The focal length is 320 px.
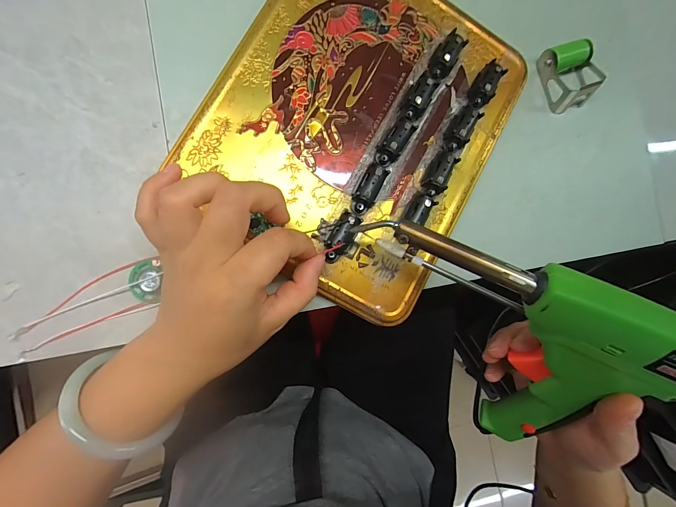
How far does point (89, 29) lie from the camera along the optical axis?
21.1 centimetres

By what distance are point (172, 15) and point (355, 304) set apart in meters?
0.238

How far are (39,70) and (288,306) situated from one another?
0.221 metres

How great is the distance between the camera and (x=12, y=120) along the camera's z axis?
203 millimetres

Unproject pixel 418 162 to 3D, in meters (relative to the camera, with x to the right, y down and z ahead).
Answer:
(0.059, -0.066, 0.235)

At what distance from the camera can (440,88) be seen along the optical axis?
237 millimetres

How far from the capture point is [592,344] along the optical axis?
0.546ft

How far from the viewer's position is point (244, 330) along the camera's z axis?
16.7 cm

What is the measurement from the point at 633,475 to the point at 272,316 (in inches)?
30.69

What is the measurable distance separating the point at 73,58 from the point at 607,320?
1.133 ft

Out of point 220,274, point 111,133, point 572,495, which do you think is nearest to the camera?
point 220,274

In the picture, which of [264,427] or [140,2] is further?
[264,427]

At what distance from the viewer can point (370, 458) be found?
32.3 cm

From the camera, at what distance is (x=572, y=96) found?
0.255 m

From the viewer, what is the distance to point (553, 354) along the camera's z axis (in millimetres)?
183

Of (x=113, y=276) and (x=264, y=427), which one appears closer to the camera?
(x=113, y=276)

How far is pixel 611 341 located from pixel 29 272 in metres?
0.335

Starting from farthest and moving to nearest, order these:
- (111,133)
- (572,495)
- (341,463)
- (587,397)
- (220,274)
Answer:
(341,463) > (572,495) > (111,133) > (587,397) > (220,274)

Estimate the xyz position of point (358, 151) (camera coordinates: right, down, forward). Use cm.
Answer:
(1.4, -7.2, 22.6)

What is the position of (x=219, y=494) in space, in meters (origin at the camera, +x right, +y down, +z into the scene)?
(-0.110, 0.223, 0.297)

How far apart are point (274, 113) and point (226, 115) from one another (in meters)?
0.031

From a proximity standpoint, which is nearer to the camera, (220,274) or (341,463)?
(220,274)

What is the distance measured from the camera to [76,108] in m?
0.210
